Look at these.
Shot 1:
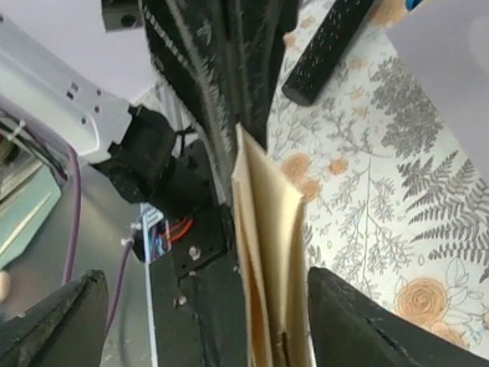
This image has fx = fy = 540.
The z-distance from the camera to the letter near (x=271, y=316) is 13.2 cm.
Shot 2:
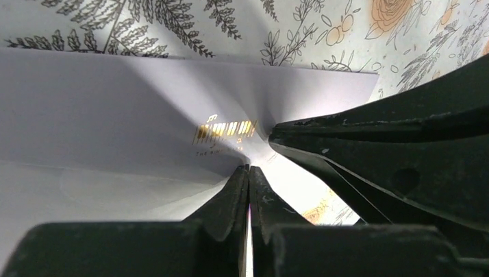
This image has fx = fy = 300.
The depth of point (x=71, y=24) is 7.8 cm.
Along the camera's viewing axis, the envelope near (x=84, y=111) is 9.0 cm out.
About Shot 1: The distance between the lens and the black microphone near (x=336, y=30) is 62.4 cm.
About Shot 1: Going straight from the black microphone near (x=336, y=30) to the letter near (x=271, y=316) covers 54.1 cm.
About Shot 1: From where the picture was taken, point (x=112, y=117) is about 53.4 cm away.
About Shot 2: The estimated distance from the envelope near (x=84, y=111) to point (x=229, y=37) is 5.4 cm.
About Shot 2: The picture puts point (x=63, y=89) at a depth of 8.4 cm.
